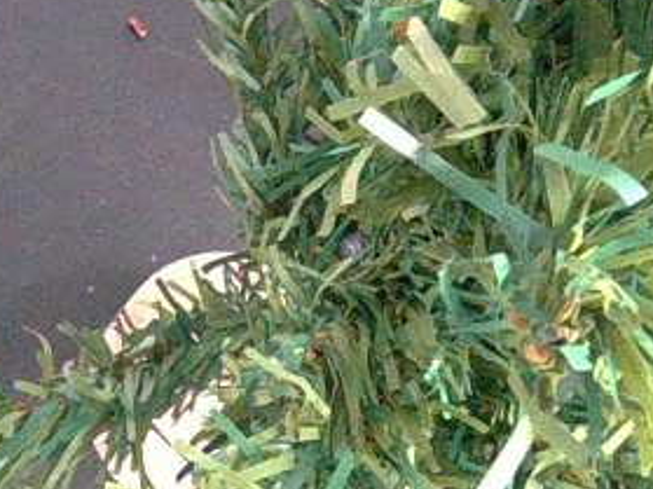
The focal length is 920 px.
1. Where along the depth axis is the spot at pixel (3,441), counting from the camera?
1: 5.2 centimeters 2: 9.4 centimeters 3: 16.9 centimeters 4: 2.9 centimeters
3: 16.9 centimeters
2. Let me know the depth of the spot at pixel (125,221).
1: 72.0 centimeters 2: 38.2 centimeters
2: 38.2 centimeters
3. The spot at pixel (73,188) is less than 20 centimeters from camera, true?
1: Yes 2: No
2: No
4. depth from camera for the spot at pixel (90,22)
1: 61.5 centimeters 2: 40.7 centimeters
2: 40.7 centimeters
5. Need depth of the spot at pixel (62,193) from the camera.
1: 17.4 centimeters 2: 80.6 centimeters 3: 8.1 centimeters 4: 37.5 centimeters
4: 37.5 centimeters
6. what is distance of the spot at pixel (167,101) to the camera
1: 70.2 centimeters 2: 41.0 centimeters 3: 14.0 centimeters 4: 23.9 centimeters
2: 41.0 centimeters
7. Please report the distance between the lens and the spot at pixel (136,405).
1: 30.8 centimeters 2: 51.3 centimeters 3: 11.1 centimeters 4: 18.5 centimeters
4: 18.5 centimeters
